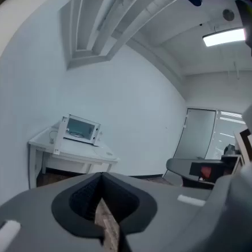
how far the microwave seen at <80, 128> from the surface at <66, 169>
Answer:
76.1 centimetres
Does the surface at <133, 66> appear closer to the camera than the surface at <66, 169> in this picture? Yes or no?
Answer:
no
Depth to the microwave seen at <80, 128>, please.
Answer:
98.7 centimetres
I'd like the distance from the camera to the surface at <75, 94>.
Answer:
98.3 centimetres
